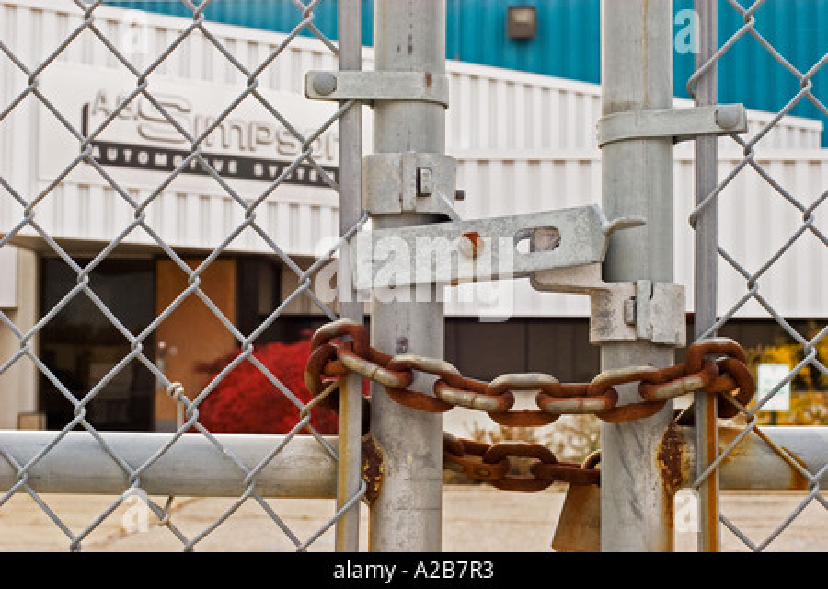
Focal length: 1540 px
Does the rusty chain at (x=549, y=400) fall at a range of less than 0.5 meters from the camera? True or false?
false
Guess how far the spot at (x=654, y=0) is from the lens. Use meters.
Looks like 1.021 meters.
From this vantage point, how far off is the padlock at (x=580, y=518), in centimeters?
The padlock at (x=580, y=518) sits about 107.5 centimeters away.
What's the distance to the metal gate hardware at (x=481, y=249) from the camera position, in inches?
It's roughly 38.7 inches from the lens.
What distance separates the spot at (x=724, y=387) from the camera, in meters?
Maybe 0.988 meters.
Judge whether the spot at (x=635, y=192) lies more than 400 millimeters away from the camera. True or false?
true
